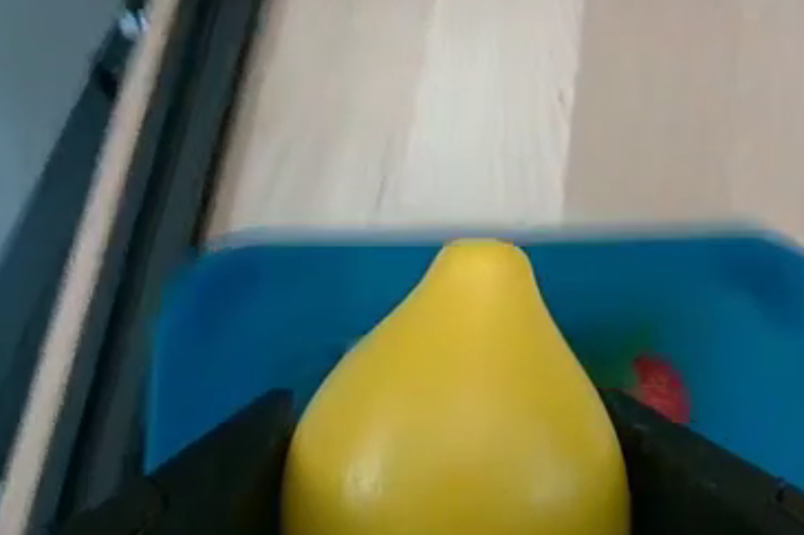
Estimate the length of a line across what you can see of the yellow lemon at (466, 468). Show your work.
Physical span ~ 4.0 cm
Opposite edges: (282, 484), (622, 456)
Apparent span = sqrt((622 - 282)**2 + (484 - 456)**2) = 341 px
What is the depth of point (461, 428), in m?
0.077
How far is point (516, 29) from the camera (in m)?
0.222
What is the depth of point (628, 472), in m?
0.085
